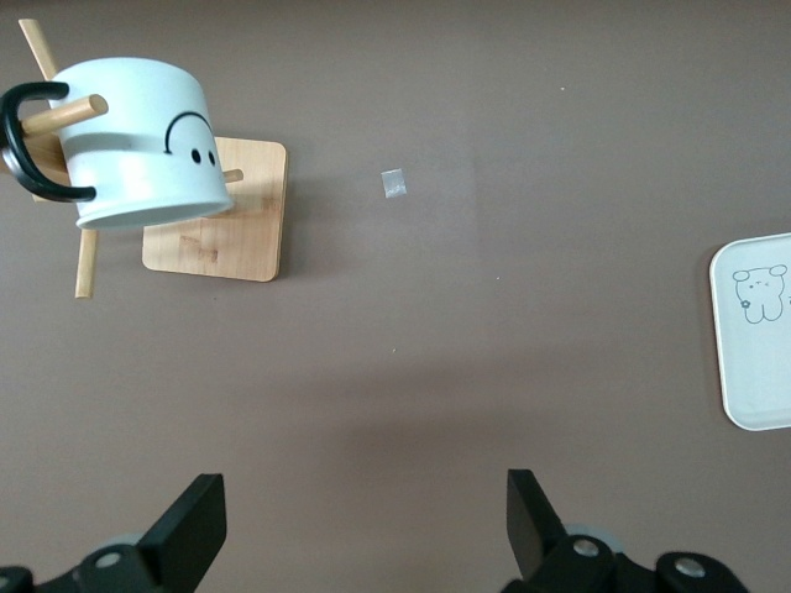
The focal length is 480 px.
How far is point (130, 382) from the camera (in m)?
0.575
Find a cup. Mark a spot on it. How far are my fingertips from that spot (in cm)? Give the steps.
Where the fingertips would meet: at (369, 483), depth ≈ 16.4 cm
Cup: at (143, 167), depth ≈ 27.5 cm
Ahead = object depth - fingertip depth = 27.5 - 16.4 = 11.1 cm
Right of the fingertips ≈ -13.7 cm
Down from the fingertips ≈ -14.0 cm
Total distance = sqrt(ahead^2 + right^2 + down^2) = sqrt(11.1^2 + (-13.7)^2 + (-14.0)^2) = 22.5 cm
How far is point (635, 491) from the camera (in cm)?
55.7
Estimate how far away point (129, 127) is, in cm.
26.9
